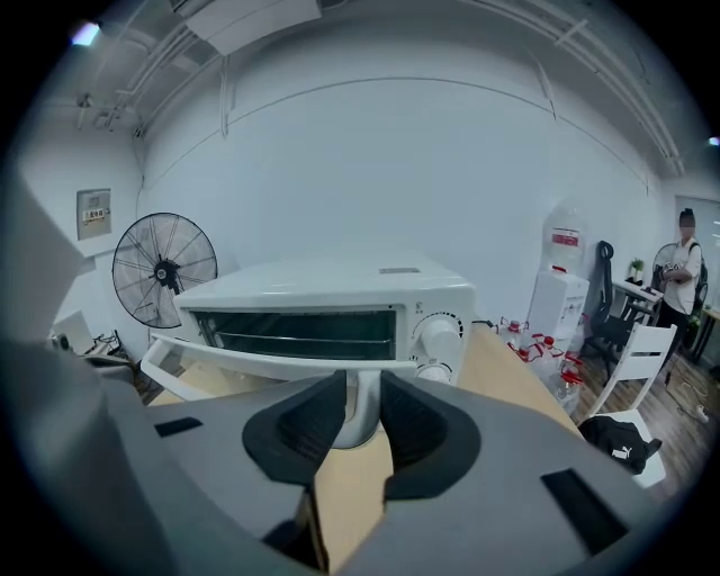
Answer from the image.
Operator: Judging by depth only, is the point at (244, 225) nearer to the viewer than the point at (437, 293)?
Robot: no
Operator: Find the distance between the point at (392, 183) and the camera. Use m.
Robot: 0.851 m
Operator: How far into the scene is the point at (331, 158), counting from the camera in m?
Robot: 0.825 m
